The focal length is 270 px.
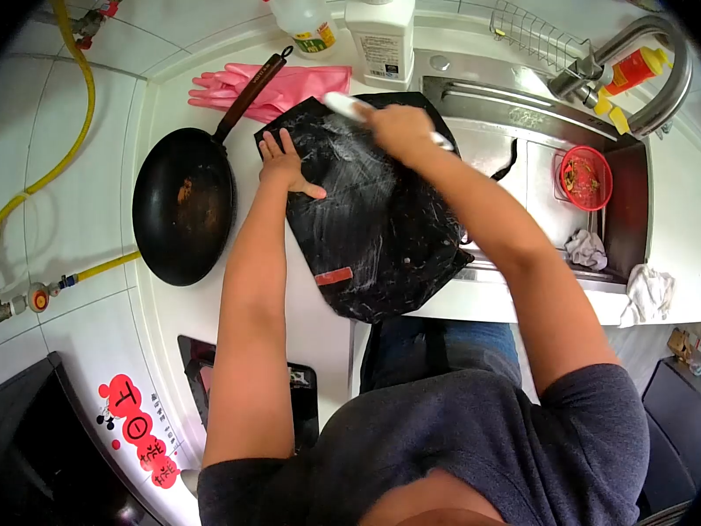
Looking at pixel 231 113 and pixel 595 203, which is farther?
pixel 595 203

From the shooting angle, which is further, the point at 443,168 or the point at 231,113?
the point at 231,113

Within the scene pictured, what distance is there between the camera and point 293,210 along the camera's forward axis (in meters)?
0.484

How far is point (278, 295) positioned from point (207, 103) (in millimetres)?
480

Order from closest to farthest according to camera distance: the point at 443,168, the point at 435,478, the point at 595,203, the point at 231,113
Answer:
the point at 435,478 < the point at 443,168 < the point at 231,113 < the point at 595,203

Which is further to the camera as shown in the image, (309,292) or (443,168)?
(309,292)

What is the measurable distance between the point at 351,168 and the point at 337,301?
243 mm

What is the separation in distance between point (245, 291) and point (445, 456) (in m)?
0.249

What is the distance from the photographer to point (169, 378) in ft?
2.157

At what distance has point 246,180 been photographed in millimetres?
485

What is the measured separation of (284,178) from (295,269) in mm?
187

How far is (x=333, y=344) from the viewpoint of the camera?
521 millimetres

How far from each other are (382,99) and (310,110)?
137 millimetres

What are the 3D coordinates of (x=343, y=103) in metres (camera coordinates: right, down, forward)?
(-0.012, -0.282, 0.412)

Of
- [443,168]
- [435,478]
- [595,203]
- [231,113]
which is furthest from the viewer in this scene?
[595,203]

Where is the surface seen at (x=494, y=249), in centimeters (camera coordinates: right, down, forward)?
(16.3, -1.6, 27.2)

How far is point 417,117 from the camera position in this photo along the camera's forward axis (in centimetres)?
33.3

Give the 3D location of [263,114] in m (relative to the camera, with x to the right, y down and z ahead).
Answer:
(-0.172, -0.294, 0.452)

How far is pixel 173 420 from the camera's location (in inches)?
25.49

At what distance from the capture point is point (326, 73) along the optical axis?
0.423 metres

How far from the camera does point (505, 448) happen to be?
0.139m

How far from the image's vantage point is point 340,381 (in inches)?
21.26

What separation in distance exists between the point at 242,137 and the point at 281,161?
0.156m
